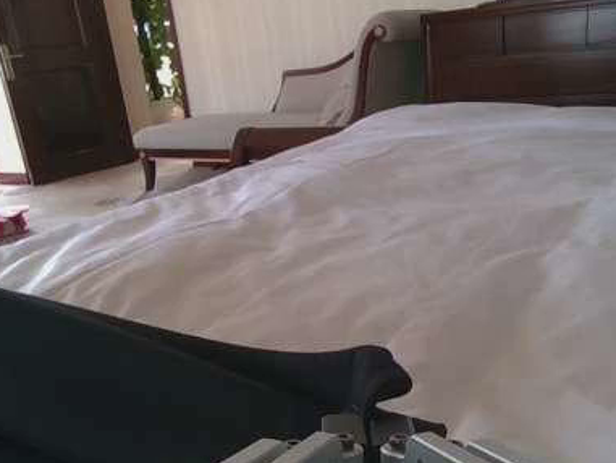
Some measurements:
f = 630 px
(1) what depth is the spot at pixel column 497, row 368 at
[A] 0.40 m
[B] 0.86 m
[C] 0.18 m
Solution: [A] 0.40 m
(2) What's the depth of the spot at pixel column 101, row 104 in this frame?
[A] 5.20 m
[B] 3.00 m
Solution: [A] 5.20 m
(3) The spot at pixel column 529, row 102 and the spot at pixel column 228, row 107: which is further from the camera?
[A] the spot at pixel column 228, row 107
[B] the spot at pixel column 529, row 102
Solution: [A] the spot at pixel column 228, row 107
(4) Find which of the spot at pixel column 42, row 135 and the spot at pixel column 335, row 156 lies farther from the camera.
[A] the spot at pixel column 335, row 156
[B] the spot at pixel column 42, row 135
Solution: [B] the spot at pixel column 42, row 135
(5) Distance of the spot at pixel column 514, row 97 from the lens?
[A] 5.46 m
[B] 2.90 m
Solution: [B] 2.90 m
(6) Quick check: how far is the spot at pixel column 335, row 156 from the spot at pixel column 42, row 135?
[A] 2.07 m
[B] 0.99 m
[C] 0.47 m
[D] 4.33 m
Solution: [D] 4.33 m
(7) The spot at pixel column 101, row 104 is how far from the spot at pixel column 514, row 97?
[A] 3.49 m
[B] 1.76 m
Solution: [A] 3.49 m
